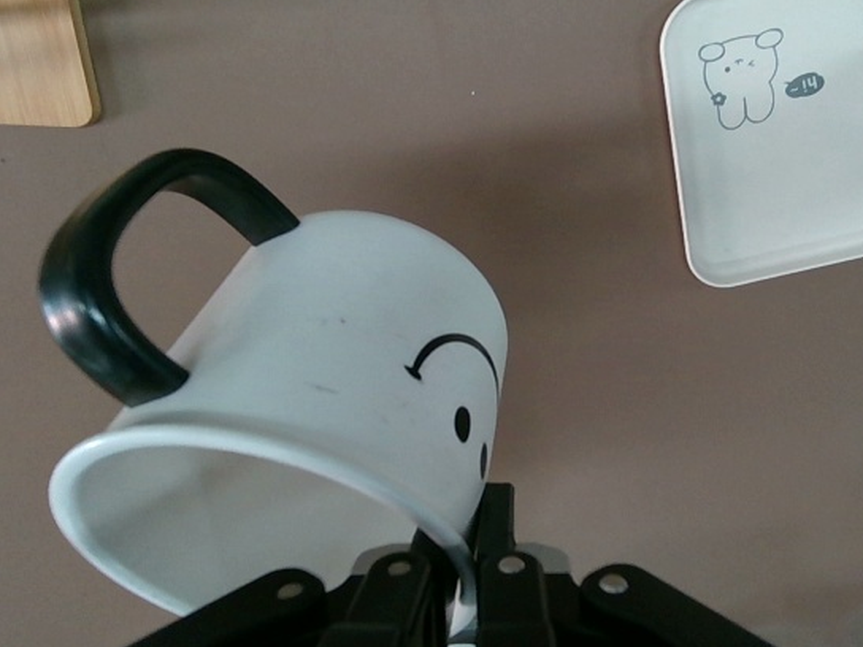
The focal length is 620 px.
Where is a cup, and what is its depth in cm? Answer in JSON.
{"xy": [310, 428], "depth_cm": 11.8}
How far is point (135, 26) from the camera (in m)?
0.40
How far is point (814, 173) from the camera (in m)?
0.46
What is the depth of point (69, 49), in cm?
39.5
